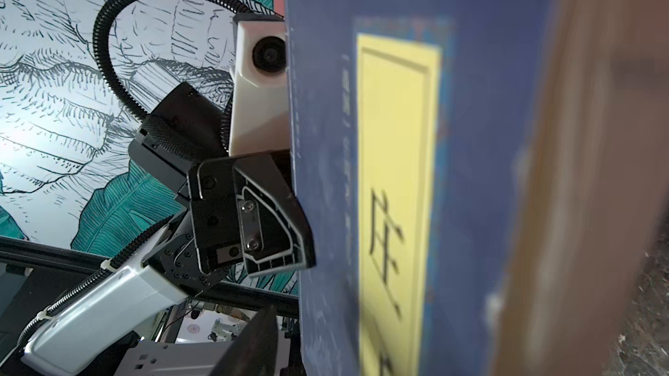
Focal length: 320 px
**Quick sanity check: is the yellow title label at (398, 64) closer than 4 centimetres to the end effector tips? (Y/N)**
N.

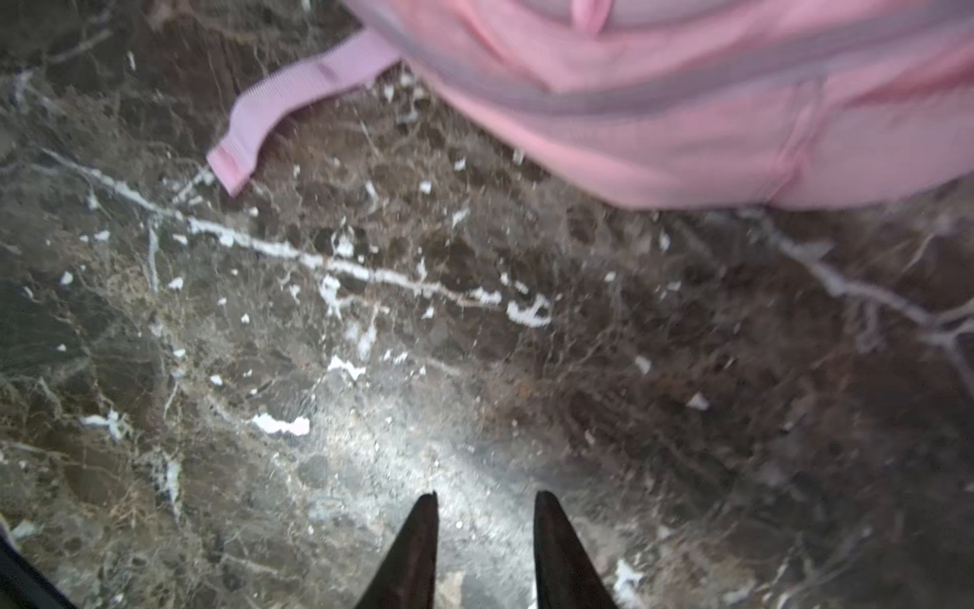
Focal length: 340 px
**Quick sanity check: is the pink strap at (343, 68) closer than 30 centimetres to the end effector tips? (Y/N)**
Y.

